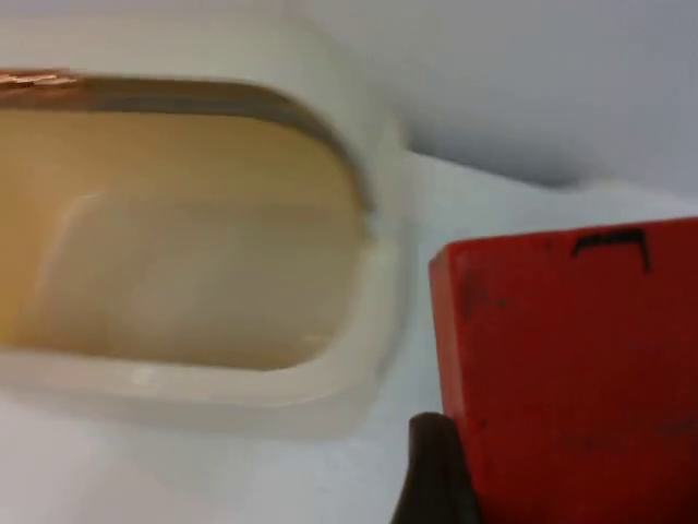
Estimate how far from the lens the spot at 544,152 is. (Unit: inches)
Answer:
It's roughly 24.1 in from the lens.
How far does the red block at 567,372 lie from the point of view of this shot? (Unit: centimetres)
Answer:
Around 9.5 cm.
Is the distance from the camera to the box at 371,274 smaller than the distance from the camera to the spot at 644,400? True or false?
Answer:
false
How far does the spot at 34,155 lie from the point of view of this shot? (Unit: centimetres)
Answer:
Depth: 54.1 cm.
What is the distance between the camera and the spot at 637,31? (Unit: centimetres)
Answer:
46.8 cm or so.
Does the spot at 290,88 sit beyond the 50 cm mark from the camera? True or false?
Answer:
false
